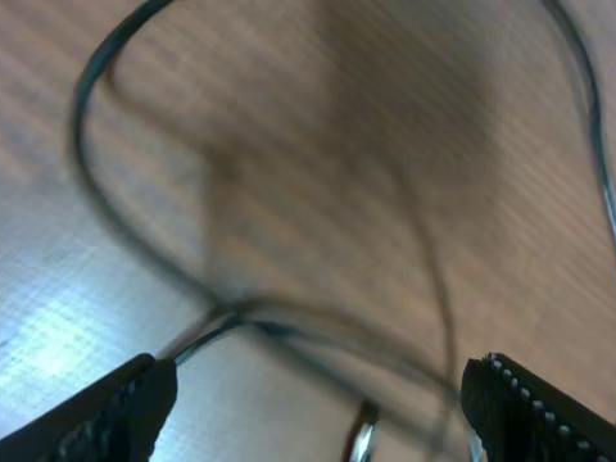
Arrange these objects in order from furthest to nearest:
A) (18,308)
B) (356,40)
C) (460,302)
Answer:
(460,302)
(356,40)
(18,308)

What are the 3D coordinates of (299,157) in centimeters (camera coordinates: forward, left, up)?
(17.0, 0.3, 3.0)

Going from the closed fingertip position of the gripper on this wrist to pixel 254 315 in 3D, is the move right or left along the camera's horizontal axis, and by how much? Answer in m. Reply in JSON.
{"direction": "left", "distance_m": 0.024}

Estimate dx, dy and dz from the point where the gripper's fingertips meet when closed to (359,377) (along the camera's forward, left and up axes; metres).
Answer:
(0.089, -0.021, -0.031)

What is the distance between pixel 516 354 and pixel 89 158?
0.21 m

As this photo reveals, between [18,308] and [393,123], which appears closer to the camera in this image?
[18,308]

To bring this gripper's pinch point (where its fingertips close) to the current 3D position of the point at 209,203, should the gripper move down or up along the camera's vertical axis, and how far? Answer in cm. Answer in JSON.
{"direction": "up", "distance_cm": 4.5}

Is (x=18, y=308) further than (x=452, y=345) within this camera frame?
No

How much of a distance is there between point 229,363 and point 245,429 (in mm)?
30

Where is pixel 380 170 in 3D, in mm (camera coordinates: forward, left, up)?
(178, -31, 26)

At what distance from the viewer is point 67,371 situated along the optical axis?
15.7 cm

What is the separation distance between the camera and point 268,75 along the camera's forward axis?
165 millimetres

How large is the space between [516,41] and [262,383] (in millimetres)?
191

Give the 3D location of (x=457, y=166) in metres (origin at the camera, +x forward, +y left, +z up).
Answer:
(0.187, -0.068, 0.029)

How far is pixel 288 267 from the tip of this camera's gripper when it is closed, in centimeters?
8.0

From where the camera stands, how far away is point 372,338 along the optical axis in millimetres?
184

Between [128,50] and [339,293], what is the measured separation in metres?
0.12

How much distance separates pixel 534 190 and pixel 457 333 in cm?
7.8

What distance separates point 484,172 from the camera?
0.19 metres

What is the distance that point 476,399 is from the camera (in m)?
0.10

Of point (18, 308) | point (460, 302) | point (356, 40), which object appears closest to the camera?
point (18, 308)

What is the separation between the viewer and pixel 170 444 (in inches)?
6.60

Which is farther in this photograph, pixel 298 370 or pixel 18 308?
pixel 298 370

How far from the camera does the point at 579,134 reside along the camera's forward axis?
20.1 centimetres

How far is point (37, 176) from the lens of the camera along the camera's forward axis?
0.15m

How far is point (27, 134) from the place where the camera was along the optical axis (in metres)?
0.15

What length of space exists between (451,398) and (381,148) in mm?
123
